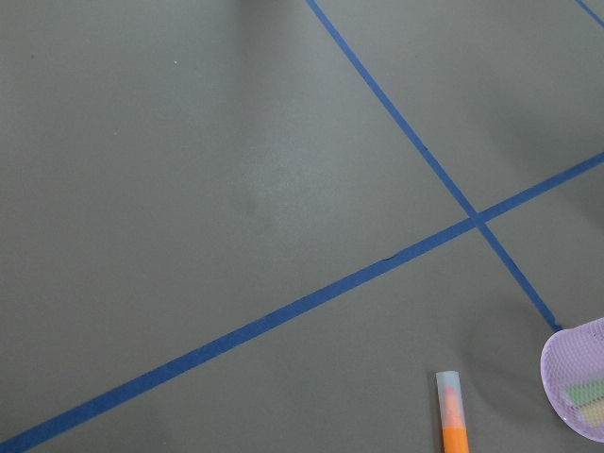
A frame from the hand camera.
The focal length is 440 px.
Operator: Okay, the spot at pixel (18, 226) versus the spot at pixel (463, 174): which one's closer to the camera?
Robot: spot at pixel (18, 226)
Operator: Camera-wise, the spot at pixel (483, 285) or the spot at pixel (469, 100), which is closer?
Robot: spot at pixel (483, 285)
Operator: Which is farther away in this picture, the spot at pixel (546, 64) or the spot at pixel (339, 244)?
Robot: spot at pixel (546, 64)
